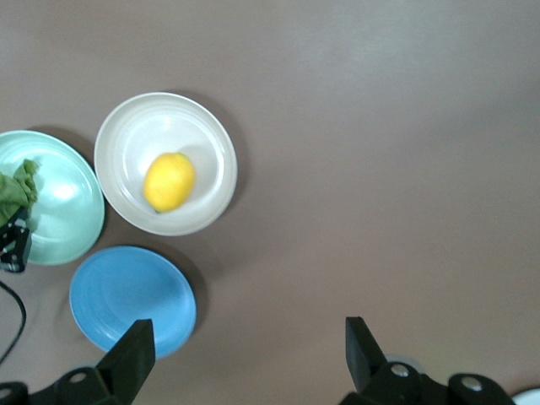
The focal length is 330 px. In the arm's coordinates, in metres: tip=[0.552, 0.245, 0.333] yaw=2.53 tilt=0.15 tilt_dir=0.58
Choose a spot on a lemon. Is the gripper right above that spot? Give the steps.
Lemon: at (170, 179)
Spot straight below the gripper: (274, 188)
Offset right in the image ≈ -0.129 m
Offset up in the image ≈ 0.027 m
Image right, in the arm's axes = (cos(yaw), sin(yaw)) = (cos(2.53), sin(2.53)) = (-0.819, 0.574)
Image up, in the arm's axes = (-sin(yaw), cos(yaw)) = (-0.574, -0.819)
Move = offset right · image right + offset up · image up = -0.129 · (-0.819, 0.574) + 0.027 · (-0.574, -0.819) = (0.090, -0.096) m
Target = tip + move = (0.552, 0.245) + (0.090, -0.096) = (0.642, 0.149) m
Distance to move = √(0.090² + (-0.096)²) = 0.132 m
Lined up (within 0.02 m)? 0.132 ≥ 0.02, so no
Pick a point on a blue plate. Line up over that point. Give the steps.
Blue plate: at (124, 284)
Spot straight below the gripper: (274, 188)
Offset right in the image ≈ -0.241 m
Offset up in the image ≈ -0.153 m
Image right, in the arm's axes = (cos(yaw), sin(yaw)) = (cos(2.53), sin(2.53)) = (-0.819, 0.574)
Image up, in the arm's axes = (-sin(yaw), cos(yaw)) = (-0.574, -0.819)
Move = offset right · image right + offset up · image up = -0.241 · (-0.819, 0.574) + (-0.153) · (-0.574, -0.819) = (0.285, -0.013) m
Target = tip + move = (0.552, 0.245) + (0.285, -0.013) = (0.837, 0.232) m
Distance to move = √(0.285² + (-0.013)²) = 0.285 m
Already lined up (within 0.02 m)? 0.285 ≥ 0.02, so no
